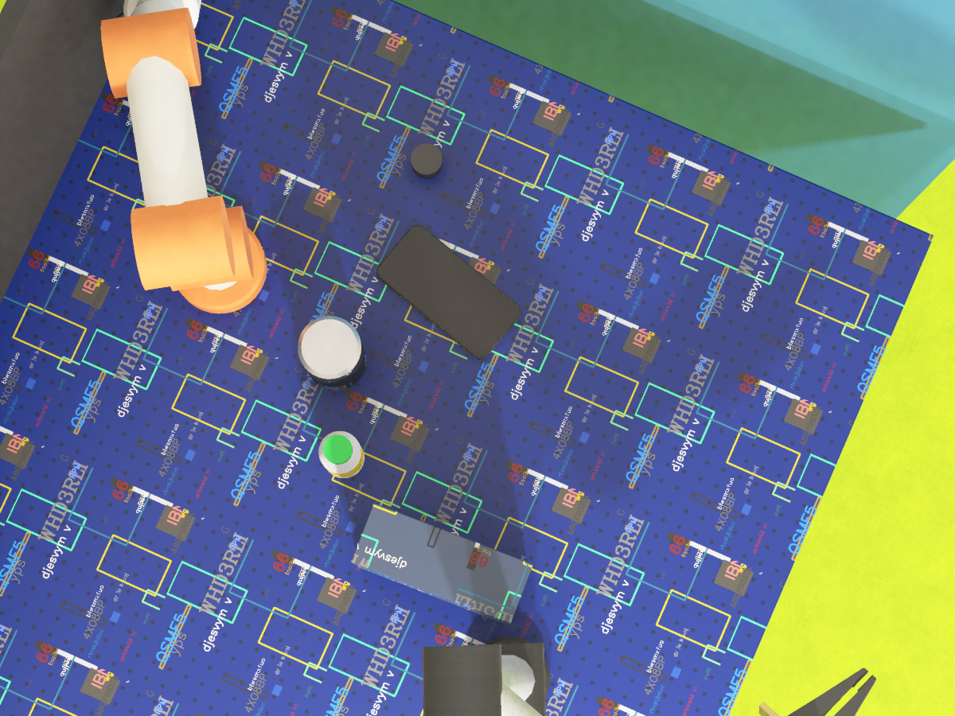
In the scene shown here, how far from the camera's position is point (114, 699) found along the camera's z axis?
8.083 ft

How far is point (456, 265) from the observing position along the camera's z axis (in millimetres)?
2513

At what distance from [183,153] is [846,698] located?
159.6cm

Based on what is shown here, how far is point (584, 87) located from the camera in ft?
8.351

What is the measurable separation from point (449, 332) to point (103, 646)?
50.2cm

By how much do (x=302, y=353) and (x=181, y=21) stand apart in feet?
1.229

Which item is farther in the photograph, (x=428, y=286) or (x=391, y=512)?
(x=428, y=286)

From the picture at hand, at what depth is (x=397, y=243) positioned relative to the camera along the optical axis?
2.517 metres

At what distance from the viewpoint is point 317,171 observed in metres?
2.534

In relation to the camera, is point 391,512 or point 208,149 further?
point 208,149

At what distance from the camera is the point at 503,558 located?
227.4cm

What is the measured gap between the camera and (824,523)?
133.49 inches

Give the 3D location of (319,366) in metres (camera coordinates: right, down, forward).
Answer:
(-0.163, 0.009, 2.385)

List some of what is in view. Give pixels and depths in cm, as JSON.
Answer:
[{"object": "cylinder", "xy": [426, 161], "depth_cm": 250.7}, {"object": "can", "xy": [332, 353], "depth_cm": 238.6}]

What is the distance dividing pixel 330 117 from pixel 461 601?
0.592 meters

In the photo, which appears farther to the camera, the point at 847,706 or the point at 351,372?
the point at 351,372

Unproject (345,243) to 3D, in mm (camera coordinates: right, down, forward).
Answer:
(-144, -126, 2524)

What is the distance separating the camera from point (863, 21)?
2419mm
